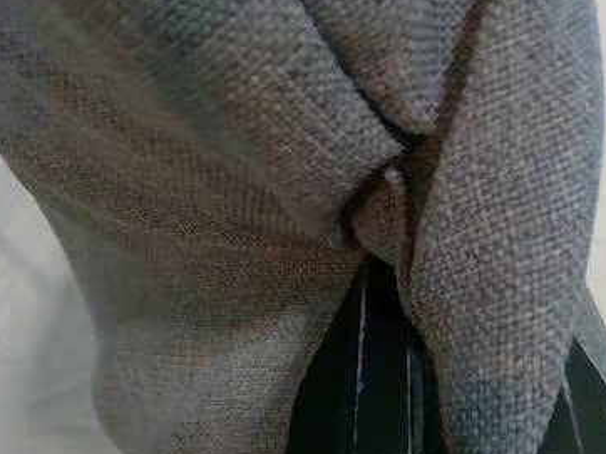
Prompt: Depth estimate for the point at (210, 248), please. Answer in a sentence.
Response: The z-distance from the camera to the point at (210, 248) is 115 millimetres.

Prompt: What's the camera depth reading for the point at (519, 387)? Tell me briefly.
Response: The point at (519, 387) sits 63 millimetres from the camera.

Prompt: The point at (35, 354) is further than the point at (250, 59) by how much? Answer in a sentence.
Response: Relative to the camera, the point at (35, 354) is deeper than the point at (250, 59) by 519 millimetres.

